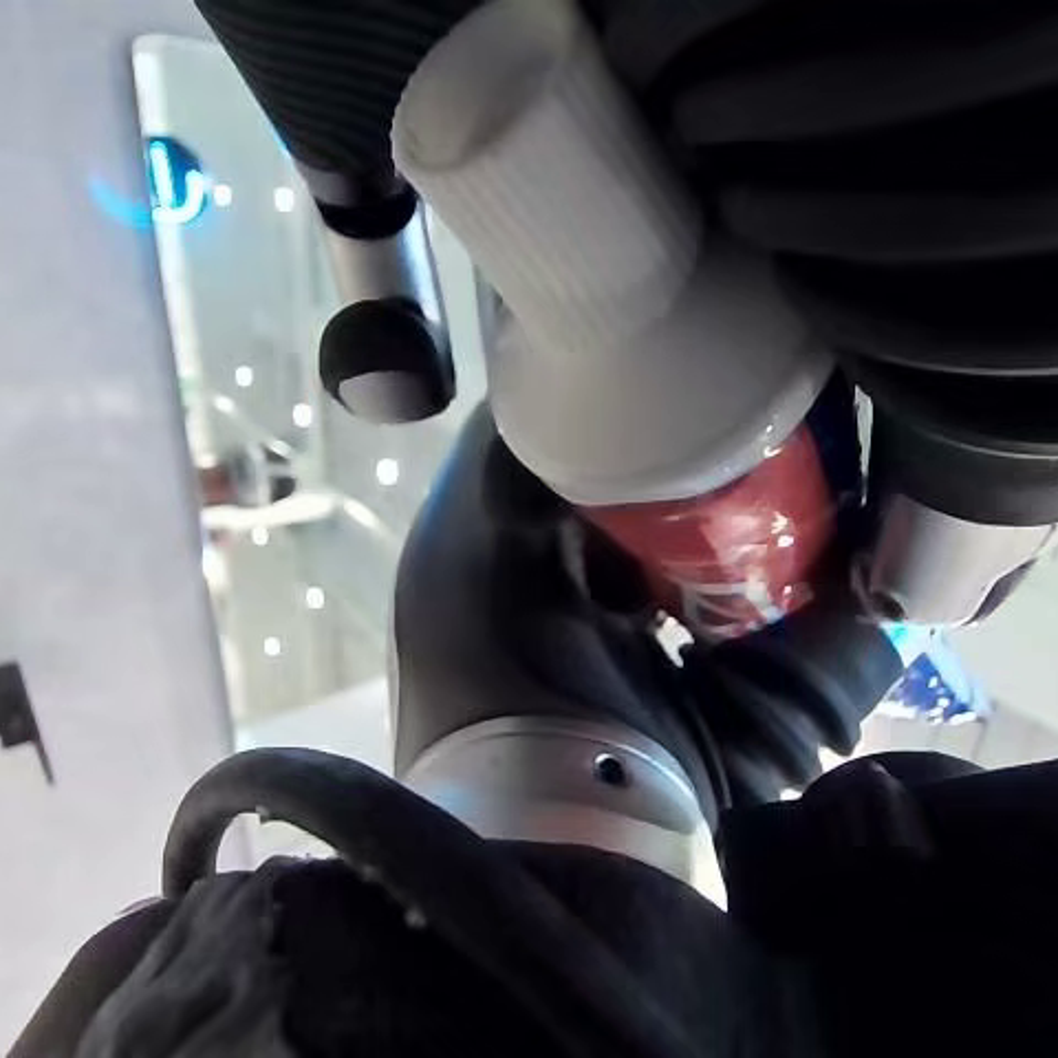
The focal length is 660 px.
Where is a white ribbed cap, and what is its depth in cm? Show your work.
Pixel: (523, 142)
Edges: (463, 241), (634, 113)
Apparent span = sqrt((634 - 463)^2 + (241 - 113)^2) = 214 px
Actual span: about 2.2 cm
Distance from the camera = focal length * actual span / apparent span = 660 * 2.2 / 214 = 6.8 cm
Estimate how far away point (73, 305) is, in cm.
41.1
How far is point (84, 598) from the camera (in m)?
0.47
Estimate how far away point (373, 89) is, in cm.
9.0
